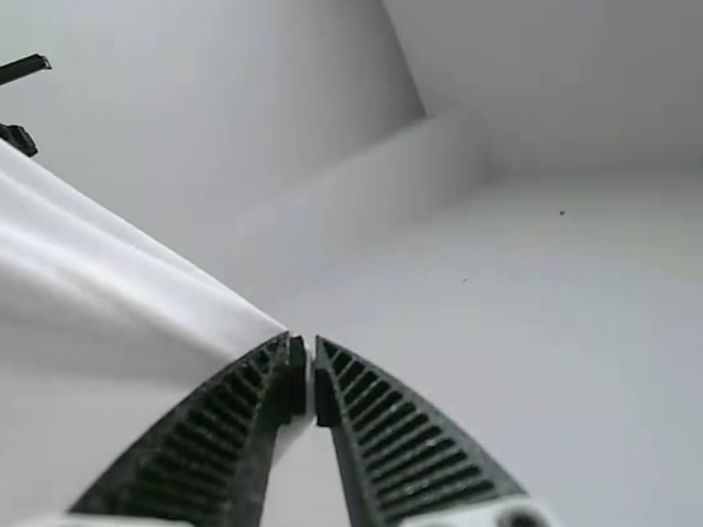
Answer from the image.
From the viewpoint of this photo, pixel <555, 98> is 82.5 cm away.
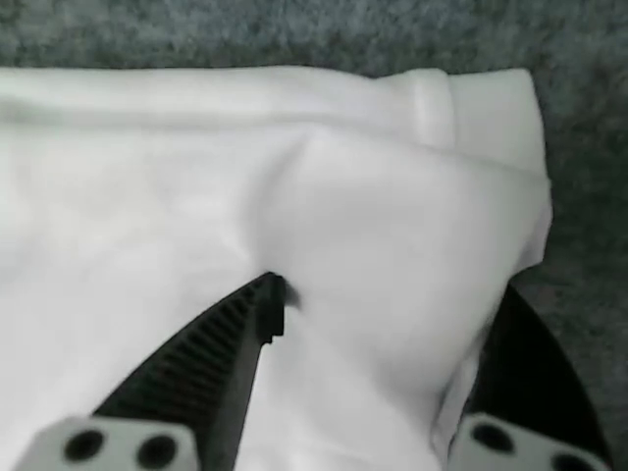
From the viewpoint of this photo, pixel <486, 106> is 10.2 cm away.
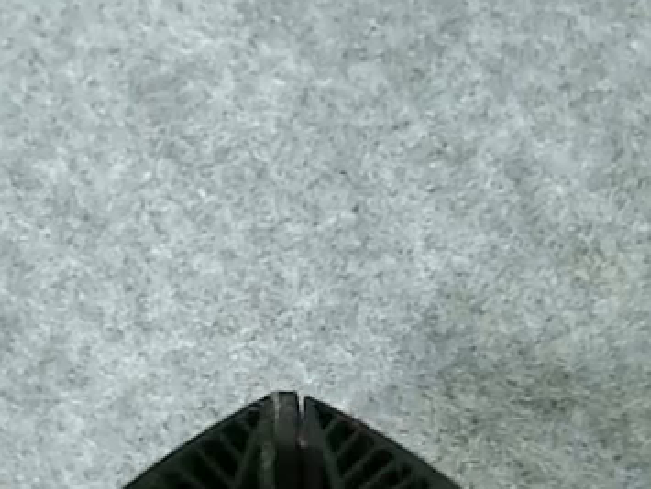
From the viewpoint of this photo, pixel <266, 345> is 16.2 cm away.
